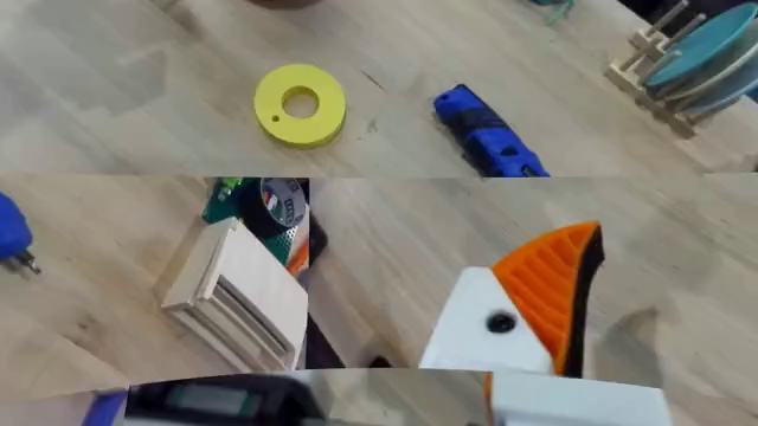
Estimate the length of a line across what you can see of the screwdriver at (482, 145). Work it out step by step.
True size: about 5.4 cm
Endpoints: (467, 160), (506, 123)
Size in pixels = sqrt((506 - 467)^2 + (160 - 123)^2) = 54 px
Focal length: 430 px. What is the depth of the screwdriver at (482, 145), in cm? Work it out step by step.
Depth = focal length * true size / size in pixels = 430 * 5.4 / 54 = 43.0 cm
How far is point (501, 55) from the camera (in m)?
0.52
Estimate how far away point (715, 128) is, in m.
0.55
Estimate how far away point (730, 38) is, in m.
0.43
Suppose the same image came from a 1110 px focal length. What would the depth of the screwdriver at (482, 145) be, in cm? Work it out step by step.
Depth = focal length * true size / size in pixels = 1110 * 5.4 / 54 = 111.0 cm
